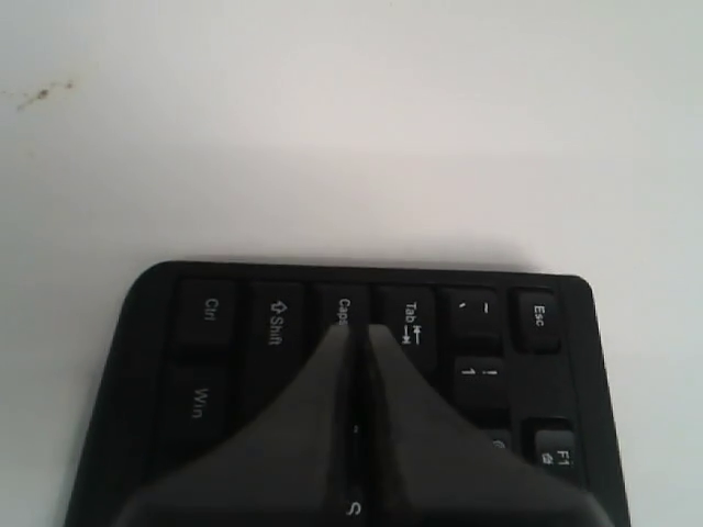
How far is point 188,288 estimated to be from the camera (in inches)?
6.14

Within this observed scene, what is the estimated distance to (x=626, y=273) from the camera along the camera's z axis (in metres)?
0.193

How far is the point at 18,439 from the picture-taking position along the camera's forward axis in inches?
5.96

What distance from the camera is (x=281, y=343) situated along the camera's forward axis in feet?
0.492

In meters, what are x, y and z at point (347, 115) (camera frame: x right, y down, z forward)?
(-0.001, -0.048, 0.206)

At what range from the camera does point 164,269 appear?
160 mm

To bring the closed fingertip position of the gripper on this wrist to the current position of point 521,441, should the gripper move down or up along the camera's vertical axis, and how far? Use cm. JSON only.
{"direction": "down", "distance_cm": 2.0}

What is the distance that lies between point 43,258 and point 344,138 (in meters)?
0.108

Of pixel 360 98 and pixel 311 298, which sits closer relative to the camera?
pixel 311 298

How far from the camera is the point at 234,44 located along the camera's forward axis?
21.3 cm

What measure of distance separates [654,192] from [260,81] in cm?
15.5

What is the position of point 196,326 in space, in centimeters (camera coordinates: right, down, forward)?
(-4.3, 2.4, 15.0)

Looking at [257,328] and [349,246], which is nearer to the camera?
[257,328]

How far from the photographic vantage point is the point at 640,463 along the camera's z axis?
6.60 inches

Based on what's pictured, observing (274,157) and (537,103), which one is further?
(537,103)

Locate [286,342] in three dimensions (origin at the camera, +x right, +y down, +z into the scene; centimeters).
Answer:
(-1.8, 2.8, 15.0)

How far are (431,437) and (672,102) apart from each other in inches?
8.43

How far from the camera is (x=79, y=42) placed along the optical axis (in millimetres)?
205

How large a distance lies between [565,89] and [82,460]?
8.38 inches

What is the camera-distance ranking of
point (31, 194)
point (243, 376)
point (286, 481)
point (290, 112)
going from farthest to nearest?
point (290, 112) > point (31, 194) > point (243, 376) > point (286, 481)

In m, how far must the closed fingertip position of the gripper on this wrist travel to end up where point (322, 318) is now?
0.037

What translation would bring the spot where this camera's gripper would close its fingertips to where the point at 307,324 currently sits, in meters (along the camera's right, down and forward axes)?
(-0.014, -0.010, 0.033)

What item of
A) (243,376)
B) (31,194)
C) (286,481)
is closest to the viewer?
(286,481)

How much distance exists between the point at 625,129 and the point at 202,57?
16.9 centimetres

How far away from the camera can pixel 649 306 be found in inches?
7.42

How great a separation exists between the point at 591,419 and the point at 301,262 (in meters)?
0.098

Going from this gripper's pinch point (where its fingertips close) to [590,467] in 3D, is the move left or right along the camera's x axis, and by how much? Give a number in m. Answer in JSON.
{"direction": "right", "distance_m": 0.062}
